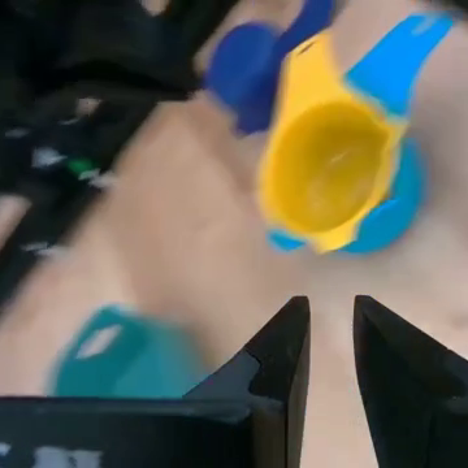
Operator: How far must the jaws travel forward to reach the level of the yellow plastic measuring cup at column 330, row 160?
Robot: 0.173 m
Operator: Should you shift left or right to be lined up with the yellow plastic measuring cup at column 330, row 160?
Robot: right
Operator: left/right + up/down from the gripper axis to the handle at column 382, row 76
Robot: 0.038 m to the right, 0.060 m up
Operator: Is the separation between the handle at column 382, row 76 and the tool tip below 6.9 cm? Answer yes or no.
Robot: no
